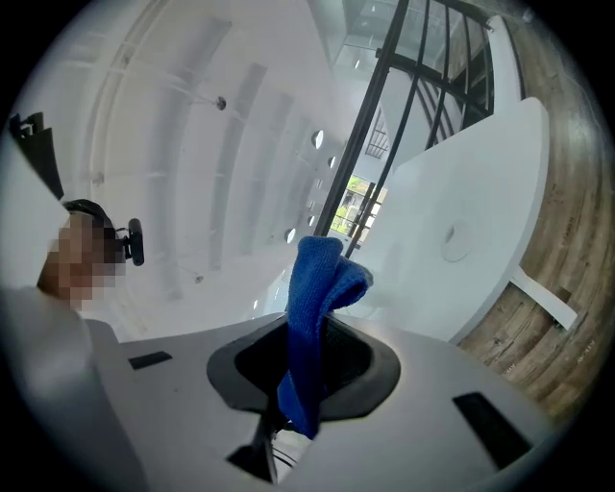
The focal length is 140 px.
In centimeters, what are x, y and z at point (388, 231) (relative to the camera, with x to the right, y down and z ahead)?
(27.0, -4.0, 44.4)

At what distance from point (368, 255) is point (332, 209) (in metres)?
0.398

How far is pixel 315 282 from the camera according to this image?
96 mm

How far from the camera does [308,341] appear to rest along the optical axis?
0.282 ft

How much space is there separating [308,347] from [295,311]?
0.086 ft

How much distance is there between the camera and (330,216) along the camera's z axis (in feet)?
2.825

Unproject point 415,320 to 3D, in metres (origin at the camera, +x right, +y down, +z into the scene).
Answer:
(0.155, 0.110, 0.165)

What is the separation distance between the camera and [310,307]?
3.64 inches

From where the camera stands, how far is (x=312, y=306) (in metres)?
0.093

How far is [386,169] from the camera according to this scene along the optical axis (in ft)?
2.301

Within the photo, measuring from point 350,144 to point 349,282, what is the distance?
2.831ft

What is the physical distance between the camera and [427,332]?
0.134 m

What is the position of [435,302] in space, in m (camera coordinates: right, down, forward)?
(0.166, 0.076, 0.144)

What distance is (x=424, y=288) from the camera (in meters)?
0.178

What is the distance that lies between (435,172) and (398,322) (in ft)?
1.099

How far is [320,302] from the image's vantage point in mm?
94

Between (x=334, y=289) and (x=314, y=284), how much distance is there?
1.5cm
